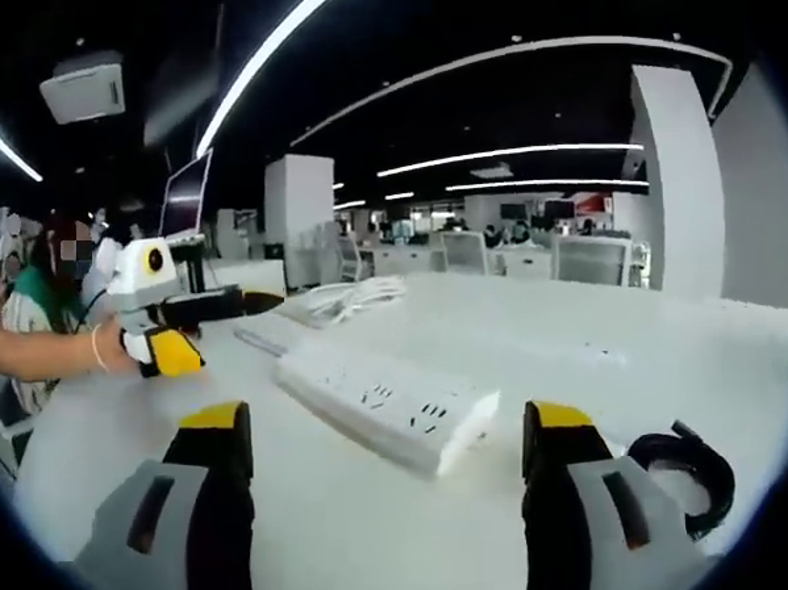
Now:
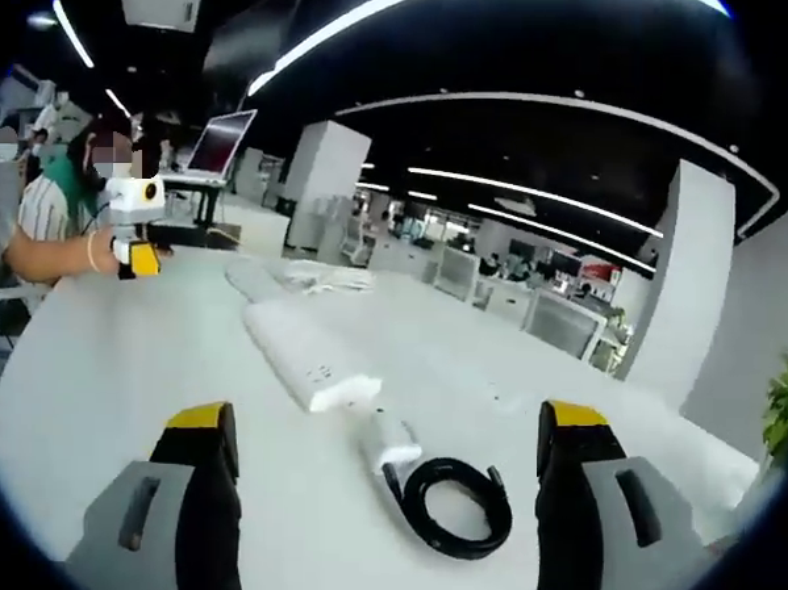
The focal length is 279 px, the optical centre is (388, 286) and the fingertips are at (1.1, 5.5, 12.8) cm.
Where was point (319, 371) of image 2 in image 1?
[424, 413]
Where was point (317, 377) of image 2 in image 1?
[430, 423]
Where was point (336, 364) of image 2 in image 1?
[442, 392]
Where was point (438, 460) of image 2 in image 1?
[641, 440]
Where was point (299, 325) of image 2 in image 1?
[350, 362]
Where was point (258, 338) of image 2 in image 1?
[310, 399]
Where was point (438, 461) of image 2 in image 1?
[642, 441]
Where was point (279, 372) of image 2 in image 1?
[366, 436]
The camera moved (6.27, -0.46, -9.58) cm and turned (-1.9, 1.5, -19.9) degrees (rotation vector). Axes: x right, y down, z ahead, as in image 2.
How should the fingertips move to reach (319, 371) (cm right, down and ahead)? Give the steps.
Same point in image 1: (424, 413)
Lens distortion: too large to triangulate
Estimated depth: about 27.2 cm
Right of the camera: about -7.2 cm
Down from the camera: about 8.8 cm
From the fingertips = (right, down, depth) - fingertips = (-7.2, 8.8, 27.2) - (1.1, 5.5, 12.8) = (-8.3, 3.3, 14.4) cm
Would the fingertips close on that exact spot? no
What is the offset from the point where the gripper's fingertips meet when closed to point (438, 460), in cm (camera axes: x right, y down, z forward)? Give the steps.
Same point in image 1: (641, 440)
Lens distortion: too large to triangulate
Estimated depth: about 19.5 cm
Right of the camera: about 4.2 cm
Down from the camera: about 14.4 cm
From the fingertips = (right, down, depth) - fingertips = (4.2, 14.4, 19.5) - (1.1, 5.5, 12.8) = (3.1, 8.9, 6.7) cm
Would the fingertips close on that exact spot? no
